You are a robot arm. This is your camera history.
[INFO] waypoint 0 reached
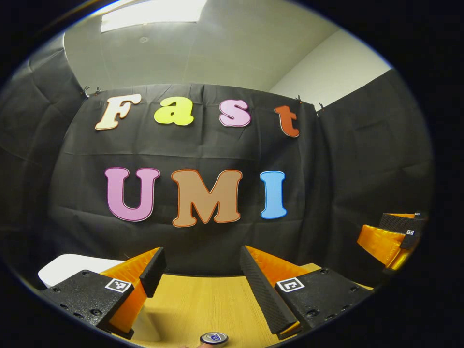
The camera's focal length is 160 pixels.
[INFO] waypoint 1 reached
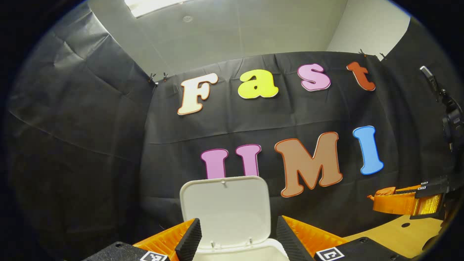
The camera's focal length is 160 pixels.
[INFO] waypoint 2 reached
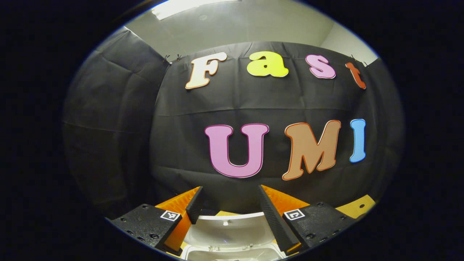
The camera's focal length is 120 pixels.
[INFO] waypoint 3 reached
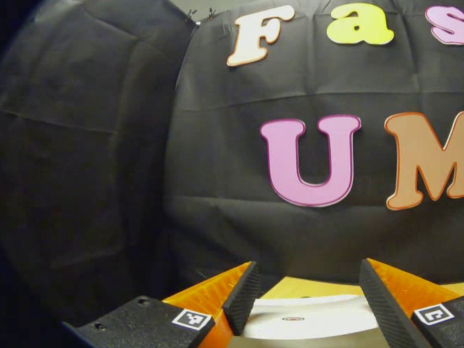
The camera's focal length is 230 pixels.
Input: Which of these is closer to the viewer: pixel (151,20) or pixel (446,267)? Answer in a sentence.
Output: Pixel (151,20) and pixel (446,267) differ in depth, and the closer of them is pixel (446,267).
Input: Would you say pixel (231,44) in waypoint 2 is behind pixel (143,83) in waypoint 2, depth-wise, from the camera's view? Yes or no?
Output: Yes.
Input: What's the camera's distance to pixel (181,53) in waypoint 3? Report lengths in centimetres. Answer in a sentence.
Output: Looking through the camera, pixel (181,53) in waypoint 3 is about 80.1 cm away.
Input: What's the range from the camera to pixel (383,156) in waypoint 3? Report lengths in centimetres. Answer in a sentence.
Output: Pixel (383,156) in waypoint 3 appears at a camera distance of 49.1 cm.
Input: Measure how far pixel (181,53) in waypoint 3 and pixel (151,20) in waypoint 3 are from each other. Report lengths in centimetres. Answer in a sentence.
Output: Measured point to point, pixel (181,53) in waypoint 3 and pixel (151,20) in waypoint 3 are 24.9 cm apart.
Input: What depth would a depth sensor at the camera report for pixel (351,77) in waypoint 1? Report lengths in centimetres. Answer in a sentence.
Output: The z-distance from the camera to pixel (351,77) in waypoint 1 is 67.7 cm.
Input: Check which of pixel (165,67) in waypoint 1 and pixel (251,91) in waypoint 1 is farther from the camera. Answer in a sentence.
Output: Of the two, pixel (165,67) in waypoint 1 and pixel (251,91) in waypoint 1, the farther is pixel (165,67) in waypoint 1.
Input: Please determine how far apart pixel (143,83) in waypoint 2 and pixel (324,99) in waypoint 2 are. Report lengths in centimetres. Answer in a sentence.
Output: Between pixel (143,83) in waypoint 2 and pixel (324,99) in waypoint 2, the distance is 100.5 cm.
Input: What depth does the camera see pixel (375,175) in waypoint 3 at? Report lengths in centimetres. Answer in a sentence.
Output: From the lens, pixel (375,175) in waypoint 3 is about 51.2 cm away.
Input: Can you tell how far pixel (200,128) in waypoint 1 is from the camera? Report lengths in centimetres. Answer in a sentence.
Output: In camera coordinates, pixel (200,128) in waypoint 1 has a depth of 84.5 cm.
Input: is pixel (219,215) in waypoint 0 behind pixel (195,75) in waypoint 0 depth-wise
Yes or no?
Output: No.
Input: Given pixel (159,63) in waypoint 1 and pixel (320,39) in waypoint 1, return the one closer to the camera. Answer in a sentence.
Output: Measured from the camera, the closer of pixel (159,63) in waypoint 1 and pixel (320,39) in waypoint 1 is pixel (320,39) in waypoint 1.
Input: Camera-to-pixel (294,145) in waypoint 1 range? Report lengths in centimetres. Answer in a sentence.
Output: The camera's distance to pixel (294,145) in waypoint 1 comes out to 69.2 cm.
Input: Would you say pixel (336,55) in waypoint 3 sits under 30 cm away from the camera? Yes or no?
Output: No.
